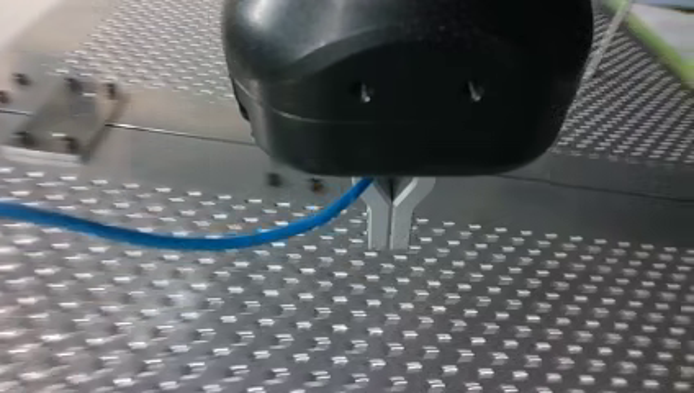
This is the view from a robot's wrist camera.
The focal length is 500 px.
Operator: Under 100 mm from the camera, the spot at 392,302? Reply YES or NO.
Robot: NO.
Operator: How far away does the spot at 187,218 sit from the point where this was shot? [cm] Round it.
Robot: 32
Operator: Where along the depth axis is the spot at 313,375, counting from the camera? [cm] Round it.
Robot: 25
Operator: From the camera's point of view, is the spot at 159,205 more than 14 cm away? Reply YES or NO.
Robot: YES.
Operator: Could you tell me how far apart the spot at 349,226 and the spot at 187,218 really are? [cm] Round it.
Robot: 11
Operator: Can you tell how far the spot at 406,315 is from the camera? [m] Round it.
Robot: 0.29
